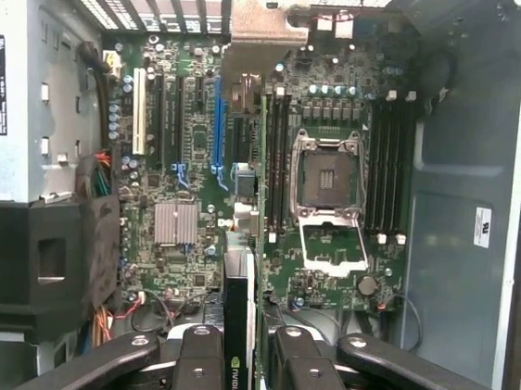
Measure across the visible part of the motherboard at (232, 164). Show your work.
Physical size ≈ 30.3 cm
Edges: (120, 164), (409, 164)
Apparent size = 409 - 120 = 289 px
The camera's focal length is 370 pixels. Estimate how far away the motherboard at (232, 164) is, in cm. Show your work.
Depth = focal length · physical size / apparent size = 370 · 30.3 / 289 = 38.8 cm
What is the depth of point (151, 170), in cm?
38.4
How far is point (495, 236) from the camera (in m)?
0.265
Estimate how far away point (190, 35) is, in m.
0.374
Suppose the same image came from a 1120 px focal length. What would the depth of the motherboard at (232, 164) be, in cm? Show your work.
Depth = focal length · physical size / apparent size = 1120 · 30.3 / 289 = 117.4 cm
